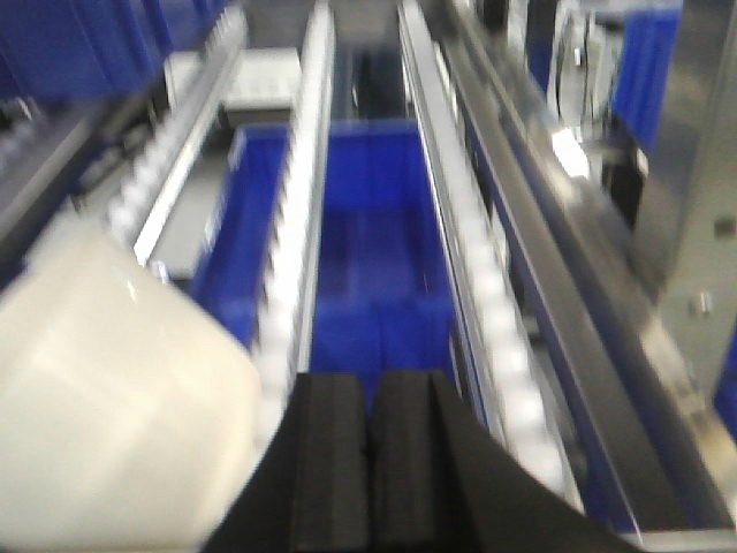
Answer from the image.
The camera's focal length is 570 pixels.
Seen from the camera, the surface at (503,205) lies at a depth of 20.0 in.
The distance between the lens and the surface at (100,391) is 9.2 in.
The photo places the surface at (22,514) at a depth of 8.5 in.
